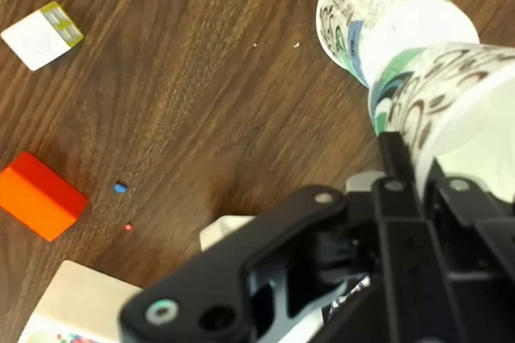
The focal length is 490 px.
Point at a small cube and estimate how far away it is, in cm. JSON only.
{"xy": [44, 34], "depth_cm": 31.1}
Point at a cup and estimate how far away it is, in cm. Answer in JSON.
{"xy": [374, 13], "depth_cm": 26.9}
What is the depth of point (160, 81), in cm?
35.9
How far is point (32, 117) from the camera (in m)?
0.359
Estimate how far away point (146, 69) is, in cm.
35.5
